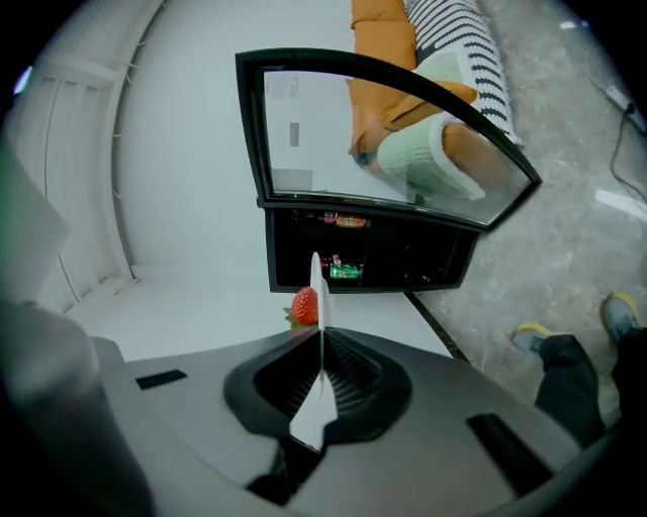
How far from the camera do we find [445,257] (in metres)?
0.708

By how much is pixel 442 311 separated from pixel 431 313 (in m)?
0.099

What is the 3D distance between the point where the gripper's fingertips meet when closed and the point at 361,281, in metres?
0.568

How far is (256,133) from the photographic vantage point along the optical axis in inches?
10.01

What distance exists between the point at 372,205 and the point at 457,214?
0.389 meters

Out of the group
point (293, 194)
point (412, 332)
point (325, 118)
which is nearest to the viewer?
point (325, 118)

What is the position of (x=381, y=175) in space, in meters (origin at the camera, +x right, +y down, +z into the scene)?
(0.167, -0.235, 0.400)

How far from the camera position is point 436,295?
0.902 m

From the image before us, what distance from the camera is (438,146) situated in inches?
12.29

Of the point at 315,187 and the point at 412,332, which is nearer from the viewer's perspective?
the point at 315,187

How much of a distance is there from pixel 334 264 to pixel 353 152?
0.470 metres

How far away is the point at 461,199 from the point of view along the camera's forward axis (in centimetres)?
45.9

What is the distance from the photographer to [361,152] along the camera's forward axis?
347mm

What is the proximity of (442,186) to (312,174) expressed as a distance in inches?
17.34

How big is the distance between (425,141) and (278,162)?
0.407 m

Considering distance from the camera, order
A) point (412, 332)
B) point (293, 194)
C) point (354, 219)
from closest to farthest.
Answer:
point (293, 194) < point (354, 219) < point (412, 332)

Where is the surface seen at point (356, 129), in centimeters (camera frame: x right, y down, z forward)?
(7.6, -29.7, 29.5)

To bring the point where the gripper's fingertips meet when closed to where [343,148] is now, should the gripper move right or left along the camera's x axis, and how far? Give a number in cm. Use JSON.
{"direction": "right", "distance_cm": 5.4}

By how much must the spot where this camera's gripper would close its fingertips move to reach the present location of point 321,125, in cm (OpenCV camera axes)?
(0.2, -33.9, 16.9)

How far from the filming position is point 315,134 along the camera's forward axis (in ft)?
0.958

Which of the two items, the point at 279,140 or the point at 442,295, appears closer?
the point at 279,140

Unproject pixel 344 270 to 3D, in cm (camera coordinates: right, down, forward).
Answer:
(8.6, 6.1, 64.7)

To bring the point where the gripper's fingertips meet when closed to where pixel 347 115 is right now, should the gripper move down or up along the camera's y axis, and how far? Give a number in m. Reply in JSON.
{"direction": "up", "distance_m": 0.363}

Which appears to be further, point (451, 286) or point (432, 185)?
point (451, 286)

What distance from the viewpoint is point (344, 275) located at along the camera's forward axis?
0.645 m

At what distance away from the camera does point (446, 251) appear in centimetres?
69.9

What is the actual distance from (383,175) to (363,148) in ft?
0.340
